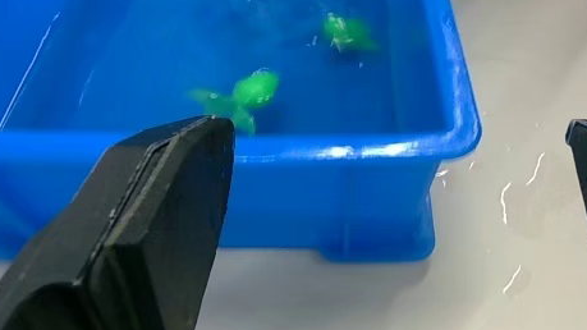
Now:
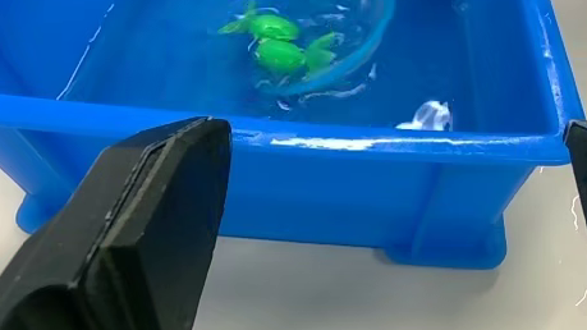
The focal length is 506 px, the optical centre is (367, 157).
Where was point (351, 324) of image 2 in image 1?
[289, 324]
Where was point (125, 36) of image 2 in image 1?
[63, 65]
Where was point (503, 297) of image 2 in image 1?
[433, 287]
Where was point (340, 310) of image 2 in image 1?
[279, 311]
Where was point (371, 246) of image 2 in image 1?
[306, 249]
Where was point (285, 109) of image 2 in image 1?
hidden
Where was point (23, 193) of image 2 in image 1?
out of view
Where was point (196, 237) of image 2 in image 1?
on the gripper
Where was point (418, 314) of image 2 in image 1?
[353, 309]
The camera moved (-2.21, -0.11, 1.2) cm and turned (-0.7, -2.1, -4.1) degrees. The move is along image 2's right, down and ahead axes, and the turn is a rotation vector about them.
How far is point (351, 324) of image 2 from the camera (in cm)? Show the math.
Same point in image 1: (289, 324)
Lens distortion: small
Corrected for the turn = (289, 324) rotated by (0.7, 2.1, 4.1) degrees = (297, 311)
Disparity in x = 297 - 351 = -54 px
Pixels from centre = 297 - 367 = -70 px
Depth = (focal length · move right - pixels from centre · move ahead) / disparity = (506 · (-2.21) - (-70) · 1.2) / (-54) = (-1118.26 - (-84)) / (-54) = -1034.26 / (-54) = 19.2 cm
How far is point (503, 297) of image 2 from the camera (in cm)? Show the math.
Same point in image 1: (433, 287)
Lens distortion: small
Corrected for the turn = (433, 287) rotated by (0.7, 2.1, 4.1) degrees = (442, 286)
Disparity in x = 442 - 503 = -61 px
Pixels from centre = 442 - 367 = 75 px
Depth = (focal length · move right - pixels from centre · move ahead) / disparity = (506 · (-2.21) - 75 · 1.2) / (-61) = (-1118.26 - 90) / (-61) = -1208.26 / (-61) = 19.8 cm
